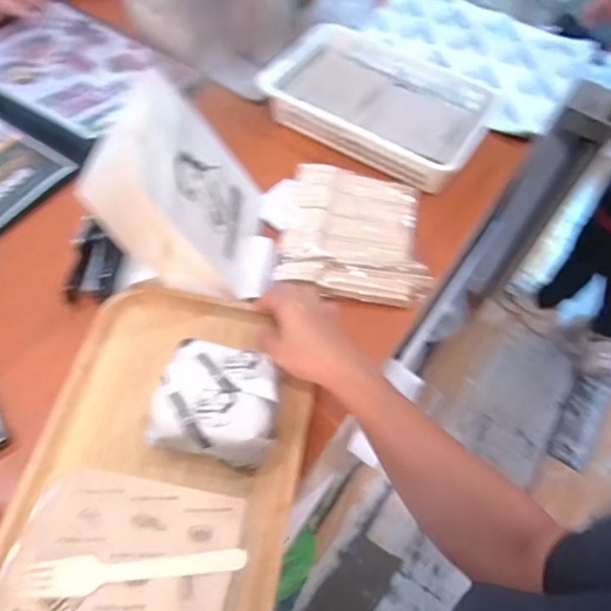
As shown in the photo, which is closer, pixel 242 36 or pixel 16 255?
pixel 16 255

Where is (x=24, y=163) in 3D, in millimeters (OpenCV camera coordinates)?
(-352, -177, 661)

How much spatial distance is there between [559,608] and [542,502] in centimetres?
132.7

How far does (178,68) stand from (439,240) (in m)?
0.61

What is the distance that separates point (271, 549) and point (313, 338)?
18.8 centimetres

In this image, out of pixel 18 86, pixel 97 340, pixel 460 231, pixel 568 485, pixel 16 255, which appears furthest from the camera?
pixel 568 485

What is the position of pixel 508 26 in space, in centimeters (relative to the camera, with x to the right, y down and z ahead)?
(34.8, -47.7, 91.4)

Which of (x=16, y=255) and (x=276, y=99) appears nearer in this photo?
(x=16, y=255)

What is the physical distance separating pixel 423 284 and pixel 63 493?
41.3 centimetres

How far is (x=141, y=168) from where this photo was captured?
467 millimetres

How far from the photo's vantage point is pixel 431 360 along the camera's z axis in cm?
147.1

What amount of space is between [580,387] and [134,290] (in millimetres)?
1346

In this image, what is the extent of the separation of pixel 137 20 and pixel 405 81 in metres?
0.43

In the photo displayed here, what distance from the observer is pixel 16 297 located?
59.9 cm

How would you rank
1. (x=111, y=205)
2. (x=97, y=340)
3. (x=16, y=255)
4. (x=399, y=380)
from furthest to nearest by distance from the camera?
(x=399, y=380) → (x=16, y=255) → (x=97, y=340) → (x=111, y=205)

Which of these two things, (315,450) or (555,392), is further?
(555,392)

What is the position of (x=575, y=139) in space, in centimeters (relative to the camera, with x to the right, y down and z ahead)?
(52.6, -32.4, 103.2)

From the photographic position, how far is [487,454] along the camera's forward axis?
1.42 metres

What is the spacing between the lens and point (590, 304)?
4.749ft

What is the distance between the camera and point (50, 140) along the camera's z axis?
2.245 feet

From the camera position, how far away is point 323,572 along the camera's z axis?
113.8 cm

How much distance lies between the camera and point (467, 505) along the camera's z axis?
388mm

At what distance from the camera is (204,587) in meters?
0.37
